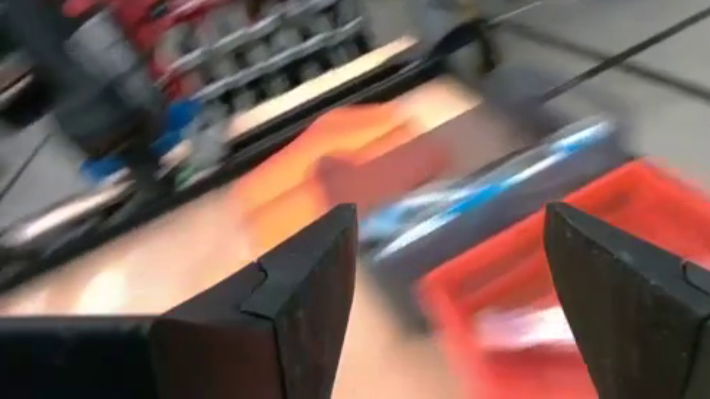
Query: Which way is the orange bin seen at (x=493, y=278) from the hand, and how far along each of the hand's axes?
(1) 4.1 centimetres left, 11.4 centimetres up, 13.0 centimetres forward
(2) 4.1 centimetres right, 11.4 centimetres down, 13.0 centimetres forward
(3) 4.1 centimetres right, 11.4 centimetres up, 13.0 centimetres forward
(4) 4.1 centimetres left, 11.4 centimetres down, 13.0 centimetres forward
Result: 2
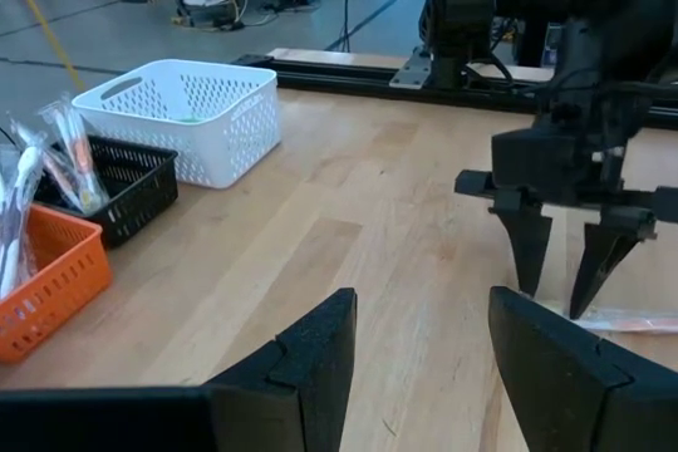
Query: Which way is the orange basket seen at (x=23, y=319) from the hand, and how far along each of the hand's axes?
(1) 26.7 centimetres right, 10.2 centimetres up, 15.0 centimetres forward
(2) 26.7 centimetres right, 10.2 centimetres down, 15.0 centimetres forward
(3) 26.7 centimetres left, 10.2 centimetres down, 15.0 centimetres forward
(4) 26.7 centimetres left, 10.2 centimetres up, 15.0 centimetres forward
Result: 3
